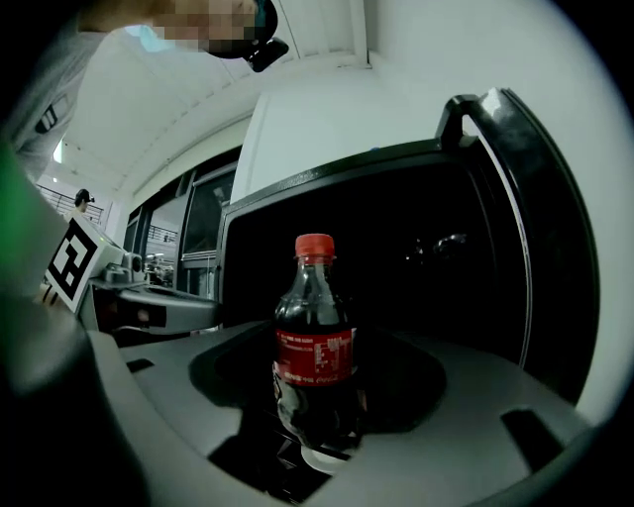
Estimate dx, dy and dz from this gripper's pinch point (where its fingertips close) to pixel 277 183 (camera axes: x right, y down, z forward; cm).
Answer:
(-4.4, -14.1, 7.5)

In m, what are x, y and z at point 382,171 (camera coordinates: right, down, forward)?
(0.061, -0.074, 0.123)

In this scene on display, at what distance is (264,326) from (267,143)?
0.997m

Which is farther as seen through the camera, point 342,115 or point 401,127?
point 342,115

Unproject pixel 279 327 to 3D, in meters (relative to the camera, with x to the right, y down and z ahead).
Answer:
(-0.022, 0.046, 0.083)

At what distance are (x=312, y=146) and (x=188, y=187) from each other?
4.733ft

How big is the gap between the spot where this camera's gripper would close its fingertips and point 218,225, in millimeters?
1271

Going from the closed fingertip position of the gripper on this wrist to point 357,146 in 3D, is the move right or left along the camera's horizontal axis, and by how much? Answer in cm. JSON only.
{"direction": "right", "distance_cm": 19.7}

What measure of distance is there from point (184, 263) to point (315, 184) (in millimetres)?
1532

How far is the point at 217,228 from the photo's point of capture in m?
1.067

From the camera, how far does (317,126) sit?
0.688 m

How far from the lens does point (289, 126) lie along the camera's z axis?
740 mm

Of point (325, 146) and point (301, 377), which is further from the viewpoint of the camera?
point (325, 146)

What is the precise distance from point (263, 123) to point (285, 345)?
1.247 metres

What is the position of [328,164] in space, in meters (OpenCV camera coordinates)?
(0.013, -0.095, 0.151)

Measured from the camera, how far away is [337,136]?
0.644m

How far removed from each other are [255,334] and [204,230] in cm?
141.0

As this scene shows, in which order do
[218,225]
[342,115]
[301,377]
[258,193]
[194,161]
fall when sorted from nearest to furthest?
[301,377], [258,193], [342,115], [218,225], [194,161]

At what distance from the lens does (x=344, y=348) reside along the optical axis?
0.078 metres

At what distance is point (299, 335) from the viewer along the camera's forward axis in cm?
7.5

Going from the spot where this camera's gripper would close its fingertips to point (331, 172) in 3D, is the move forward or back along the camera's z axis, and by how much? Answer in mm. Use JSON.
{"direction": "forward", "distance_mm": 41}

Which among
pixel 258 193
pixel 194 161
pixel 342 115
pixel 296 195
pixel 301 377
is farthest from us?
pixel 194 161

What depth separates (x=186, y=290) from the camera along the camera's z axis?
1111 mm

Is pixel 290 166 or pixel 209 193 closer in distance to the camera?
pixel 290 166

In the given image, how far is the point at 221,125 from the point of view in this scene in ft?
3.954

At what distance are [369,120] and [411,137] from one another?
24.2 centimetres

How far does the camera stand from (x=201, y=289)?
109.2cm
